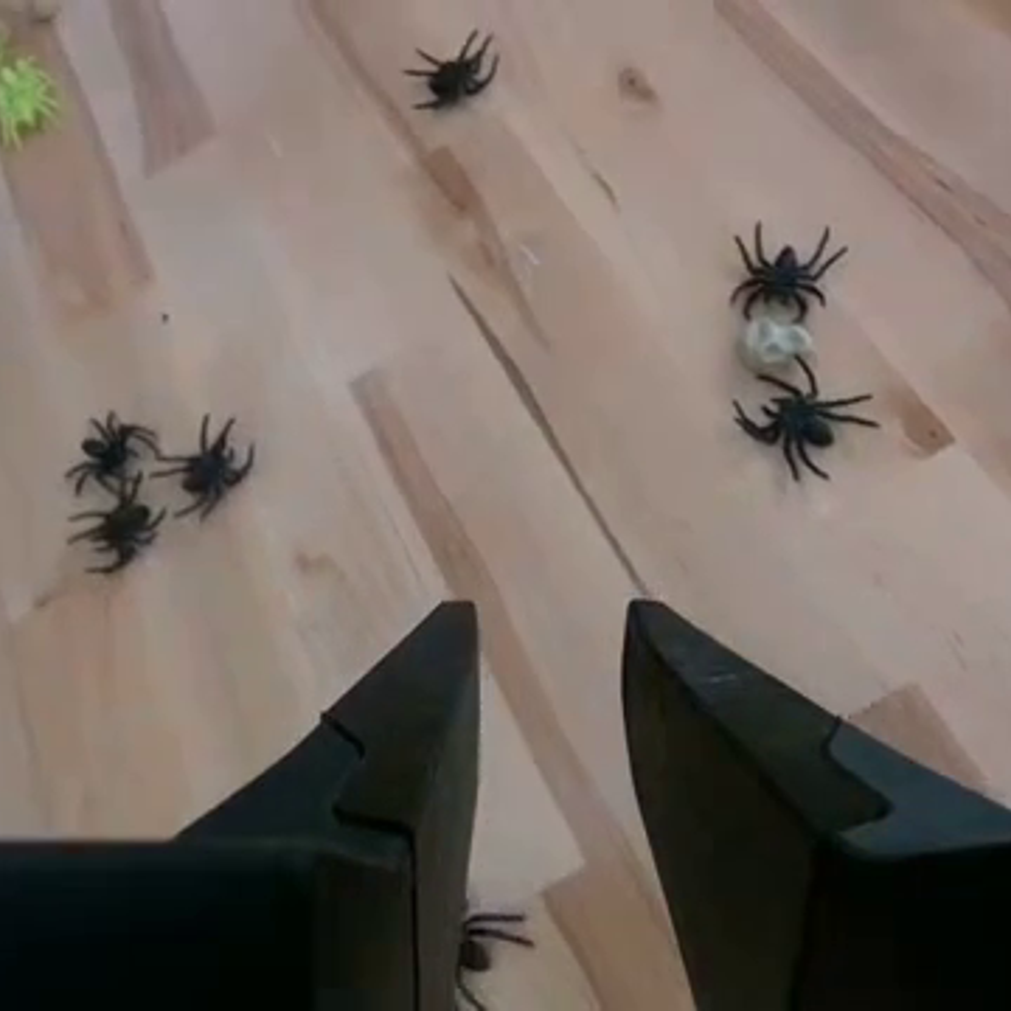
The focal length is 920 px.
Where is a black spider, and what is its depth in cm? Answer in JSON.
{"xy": [453, 80], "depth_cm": 31.5}
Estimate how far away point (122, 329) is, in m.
0.317
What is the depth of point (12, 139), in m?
0.370
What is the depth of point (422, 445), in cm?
26.8
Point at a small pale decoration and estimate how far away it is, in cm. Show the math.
Pixel: (773, 338)
Edge pixels: (740, 356), (800, 326)
Span in the image = sqrt((800 - 740)^2 + (356 - 326)^2) = 67 px
Real span: about 1.7 cm
Distance from the camera = focal length * real span / span in the image = 920 * 1.7 / 67 = 23.3 cm
